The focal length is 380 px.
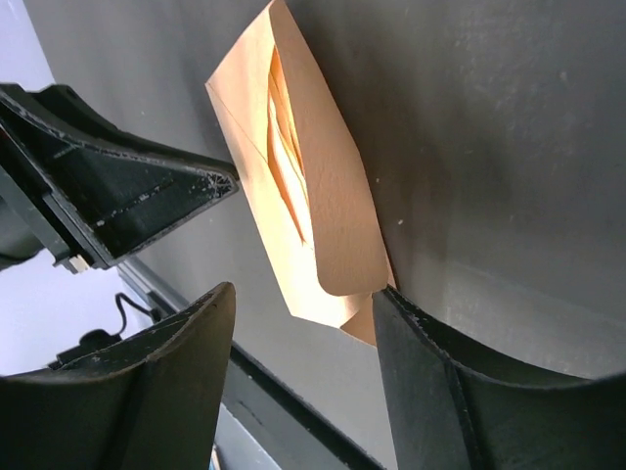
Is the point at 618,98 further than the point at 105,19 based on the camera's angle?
No

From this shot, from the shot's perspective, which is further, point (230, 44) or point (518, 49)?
point (230, 44)

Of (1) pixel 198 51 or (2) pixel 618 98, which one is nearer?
(2) pixel 618 98

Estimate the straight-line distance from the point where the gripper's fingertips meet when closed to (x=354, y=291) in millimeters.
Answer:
34

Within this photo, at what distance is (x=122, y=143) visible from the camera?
230 mm

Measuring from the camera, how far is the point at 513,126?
0.389 feet

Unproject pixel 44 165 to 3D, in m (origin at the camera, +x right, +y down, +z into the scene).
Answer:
(-0.134, -0.036, 0.190)

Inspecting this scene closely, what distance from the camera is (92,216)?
0.204 m

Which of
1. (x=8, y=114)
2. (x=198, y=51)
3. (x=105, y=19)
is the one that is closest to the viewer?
(x=8, y=114)

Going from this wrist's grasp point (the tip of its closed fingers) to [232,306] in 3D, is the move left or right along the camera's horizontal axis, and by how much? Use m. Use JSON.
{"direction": "left", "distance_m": 0.026}

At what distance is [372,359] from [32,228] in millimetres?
197

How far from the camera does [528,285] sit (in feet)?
0.443

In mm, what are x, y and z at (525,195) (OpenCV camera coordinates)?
(69, -14, 124)

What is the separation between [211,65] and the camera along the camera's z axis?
23.0 cm

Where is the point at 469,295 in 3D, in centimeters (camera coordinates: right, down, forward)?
(6.4, 2.3, 15.6)

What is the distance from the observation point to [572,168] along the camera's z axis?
111 mm

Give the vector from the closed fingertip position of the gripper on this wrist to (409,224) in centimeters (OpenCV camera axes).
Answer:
(4.5, -2.6, 1.6)

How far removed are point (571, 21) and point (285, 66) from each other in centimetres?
9.7

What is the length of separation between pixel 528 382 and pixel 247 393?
41.0cm

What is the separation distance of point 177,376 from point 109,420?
0.092 feet

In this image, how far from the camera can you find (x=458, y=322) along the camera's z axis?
0.165m

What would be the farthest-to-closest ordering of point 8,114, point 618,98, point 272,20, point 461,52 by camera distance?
1. point 8,114
2. point 272,20
3. point 461,52
4. point 618,98

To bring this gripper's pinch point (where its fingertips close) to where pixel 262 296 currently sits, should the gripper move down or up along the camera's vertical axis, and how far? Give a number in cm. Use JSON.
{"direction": "down", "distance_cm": 2.6}

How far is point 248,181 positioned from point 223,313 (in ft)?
0.415

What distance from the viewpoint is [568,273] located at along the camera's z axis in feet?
0.404

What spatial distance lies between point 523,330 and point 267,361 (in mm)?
253

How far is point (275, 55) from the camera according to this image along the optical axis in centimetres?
15.9
